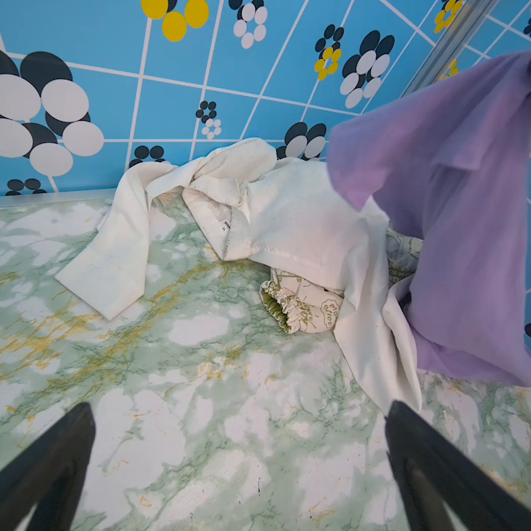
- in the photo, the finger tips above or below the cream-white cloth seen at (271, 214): Below.
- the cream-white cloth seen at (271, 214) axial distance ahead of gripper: 40 centimetres.
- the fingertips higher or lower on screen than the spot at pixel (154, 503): Higher.
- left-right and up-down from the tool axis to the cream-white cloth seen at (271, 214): 6 centimetres right / 9 centimetres down.
